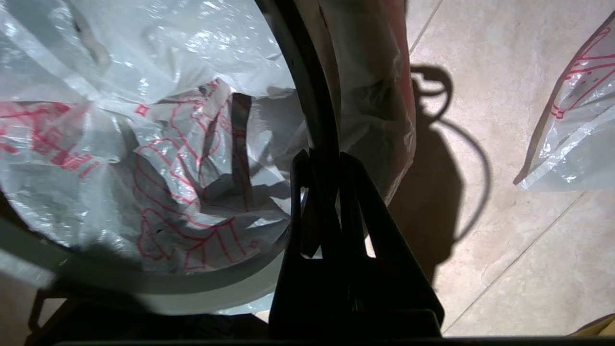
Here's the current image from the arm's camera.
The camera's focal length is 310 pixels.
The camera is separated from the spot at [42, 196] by 0.194 m.
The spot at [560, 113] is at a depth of 0.365 m.
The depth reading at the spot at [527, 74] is 0.378 m.
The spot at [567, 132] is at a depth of 0.365 m.
